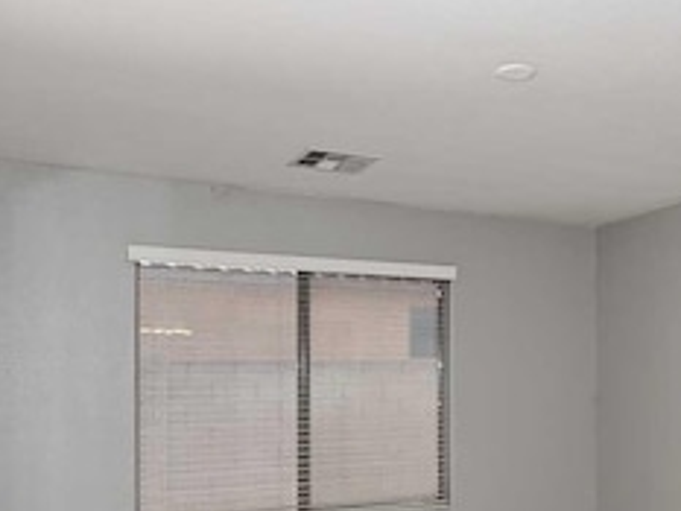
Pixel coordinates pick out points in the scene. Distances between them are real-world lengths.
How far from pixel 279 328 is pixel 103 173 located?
3.83ft

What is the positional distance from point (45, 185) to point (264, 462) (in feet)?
5.81

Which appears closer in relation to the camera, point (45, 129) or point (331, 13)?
point (331, 13)

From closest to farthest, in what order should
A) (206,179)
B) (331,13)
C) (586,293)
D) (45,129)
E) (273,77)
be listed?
(331,13), (273,77), (45,129), (206,179), (586,293)

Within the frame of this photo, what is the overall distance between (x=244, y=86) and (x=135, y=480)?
224 centimetres

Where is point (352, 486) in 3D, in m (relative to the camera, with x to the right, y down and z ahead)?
(0.08, 1.35, 4.98)

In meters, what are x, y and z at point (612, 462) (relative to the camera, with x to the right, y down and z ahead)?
(1.78, 1.36, 5.35)

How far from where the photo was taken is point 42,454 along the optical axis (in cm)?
440

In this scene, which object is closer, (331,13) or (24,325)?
(331,13)

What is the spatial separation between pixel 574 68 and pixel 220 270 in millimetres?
2495

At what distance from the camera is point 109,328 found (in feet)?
15.0

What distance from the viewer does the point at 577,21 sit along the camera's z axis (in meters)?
2.52

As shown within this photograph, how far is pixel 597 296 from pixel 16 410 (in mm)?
3509

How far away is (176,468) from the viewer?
4.63m

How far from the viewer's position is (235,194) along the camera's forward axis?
4.88m

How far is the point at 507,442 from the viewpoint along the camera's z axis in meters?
5.33

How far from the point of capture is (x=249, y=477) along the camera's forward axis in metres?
4.77

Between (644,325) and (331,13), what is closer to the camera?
(331,13)

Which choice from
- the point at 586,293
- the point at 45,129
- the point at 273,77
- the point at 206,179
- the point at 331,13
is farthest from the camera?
the point at 586,293

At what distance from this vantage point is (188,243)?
15.6ft

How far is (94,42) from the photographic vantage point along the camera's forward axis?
9.69 ft

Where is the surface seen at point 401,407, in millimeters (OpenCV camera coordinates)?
(381, 921, 5153)

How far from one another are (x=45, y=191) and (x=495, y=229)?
2.54m
